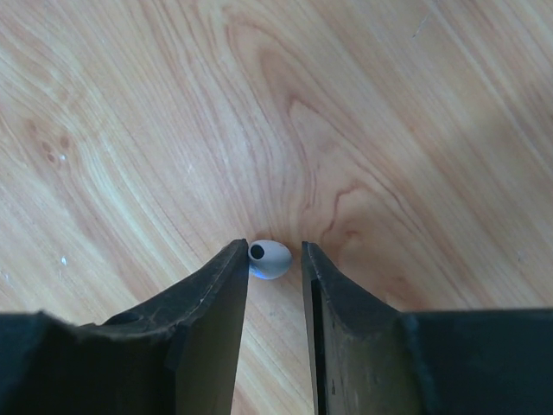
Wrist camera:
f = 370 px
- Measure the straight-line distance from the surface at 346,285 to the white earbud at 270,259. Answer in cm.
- 5.8 centimetres
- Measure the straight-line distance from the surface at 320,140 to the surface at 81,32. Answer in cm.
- 11.4 centimetres
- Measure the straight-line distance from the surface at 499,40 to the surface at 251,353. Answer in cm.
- 15.7 centimetres
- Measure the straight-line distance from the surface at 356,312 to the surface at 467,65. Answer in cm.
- 9.8 centimetres
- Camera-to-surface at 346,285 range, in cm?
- 9.4 centimetres
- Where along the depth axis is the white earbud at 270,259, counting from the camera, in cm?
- 14.9 centimetres
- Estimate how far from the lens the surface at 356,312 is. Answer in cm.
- 7.6 centimetres
